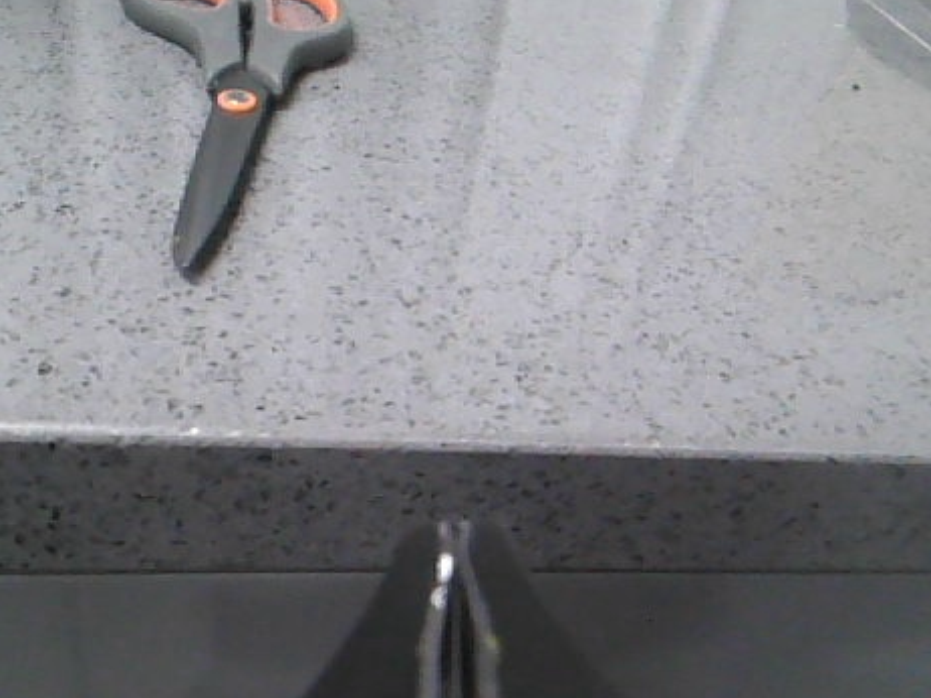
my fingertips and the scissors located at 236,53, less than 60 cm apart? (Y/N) Y
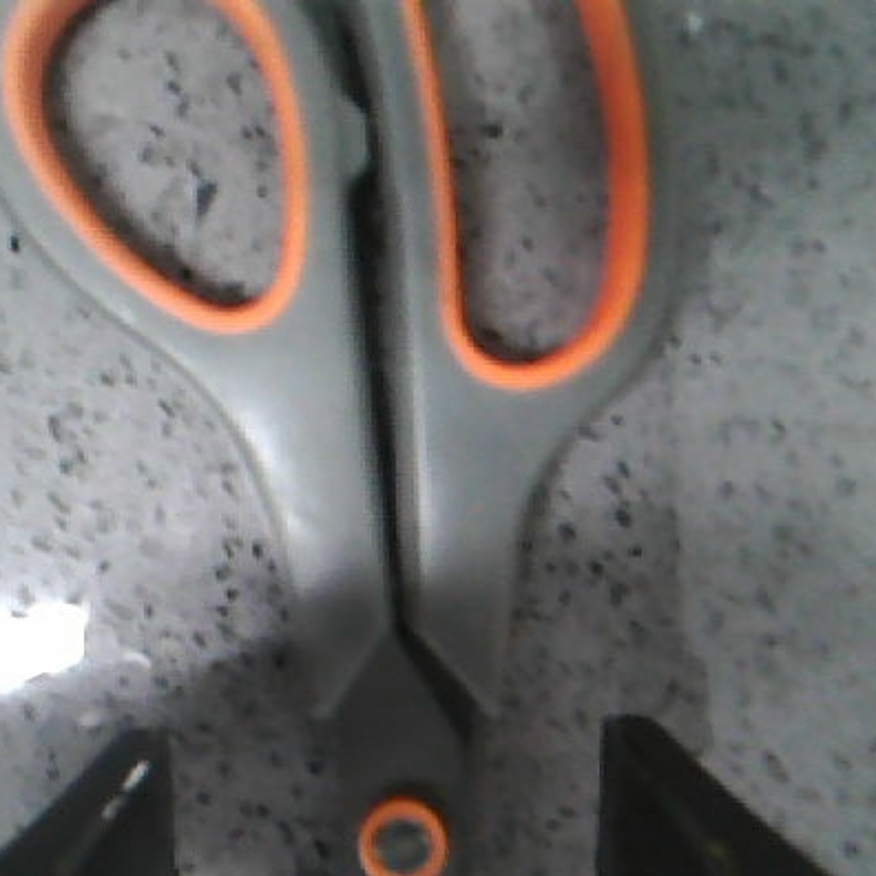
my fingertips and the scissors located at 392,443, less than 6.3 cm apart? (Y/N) Y
